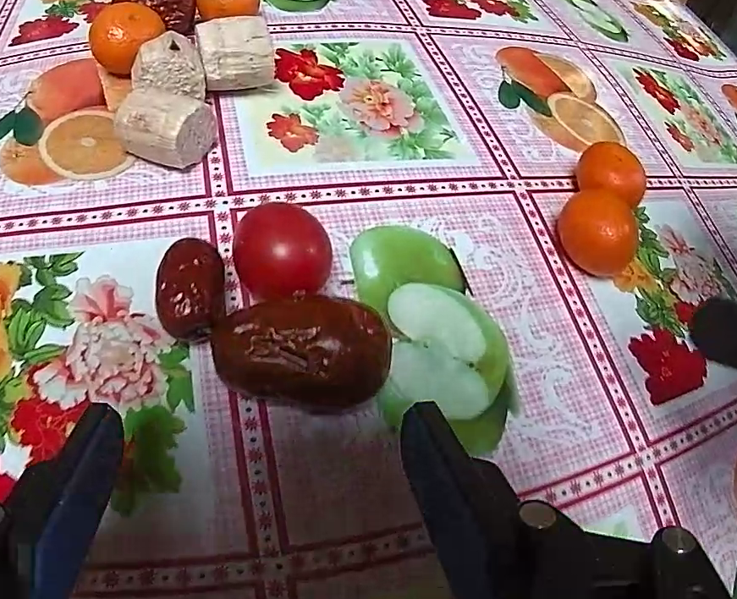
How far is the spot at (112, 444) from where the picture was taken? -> 101 millimeters.
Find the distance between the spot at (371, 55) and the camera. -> 248 millimeters.
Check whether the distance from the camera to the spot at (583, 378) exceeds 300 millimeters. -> No.
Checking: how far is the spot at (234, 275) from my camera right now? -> 165 millimeters.
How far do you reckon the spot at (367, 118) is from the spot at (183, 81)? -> 81 millimeters.
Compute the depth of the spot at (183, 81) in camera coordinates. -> 182 millimeters.
